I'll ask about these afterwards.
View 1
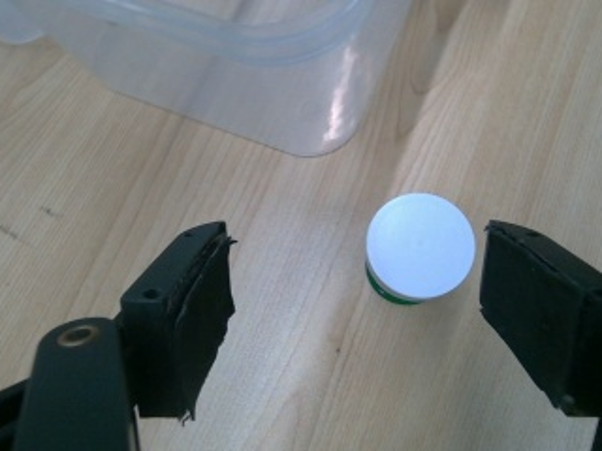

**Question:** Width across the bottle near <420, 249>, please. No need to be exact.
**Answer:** About 4cm.

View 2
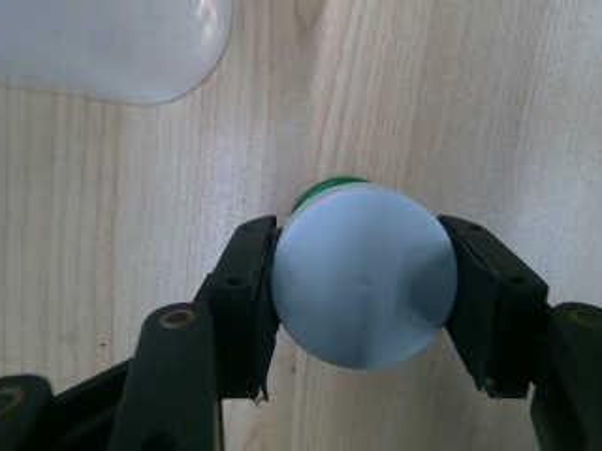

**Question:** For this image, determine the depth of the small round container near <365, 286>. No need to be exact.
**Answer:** About 9cm.

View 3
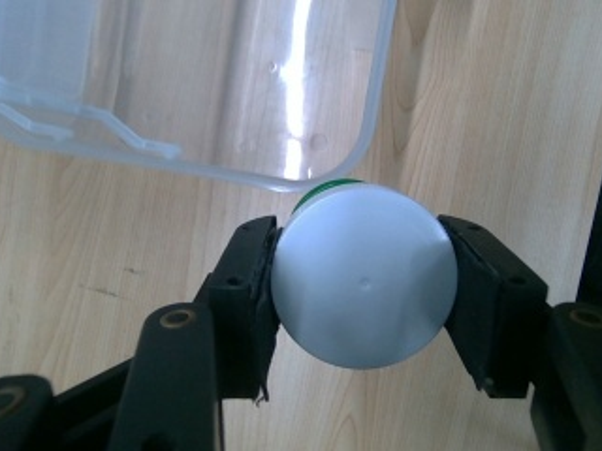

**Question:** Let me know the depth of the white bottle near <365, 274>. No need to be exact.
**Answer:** About 9cm.

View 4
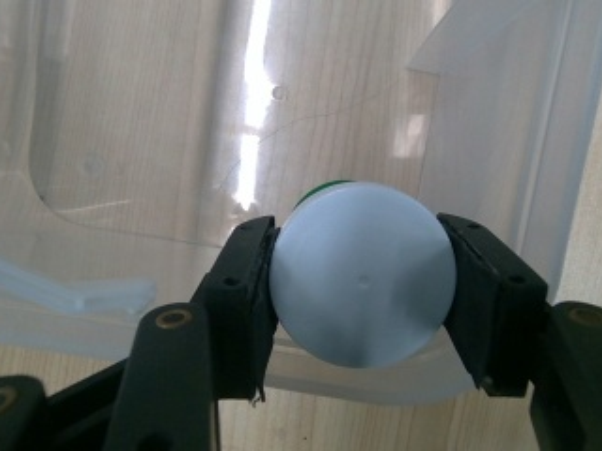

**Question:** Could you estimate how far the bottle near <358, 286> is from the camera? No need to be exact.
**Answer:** About 9cm.

